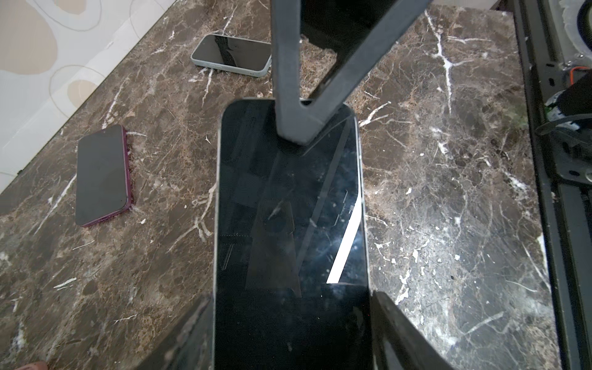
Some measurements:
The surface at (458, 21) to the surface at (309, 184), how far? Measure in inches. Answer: 19.9 in
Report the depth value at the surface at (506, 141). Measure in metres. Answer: 0.281 m
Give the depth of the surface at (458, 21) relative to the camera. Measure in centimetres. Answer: 38.6 cm
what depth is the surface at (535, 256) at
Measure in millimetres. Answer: 223 mm
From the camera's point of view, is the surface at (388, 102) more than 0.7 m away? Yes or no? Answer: No
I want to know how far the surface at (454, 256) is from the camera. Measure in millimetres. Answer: 229 mm
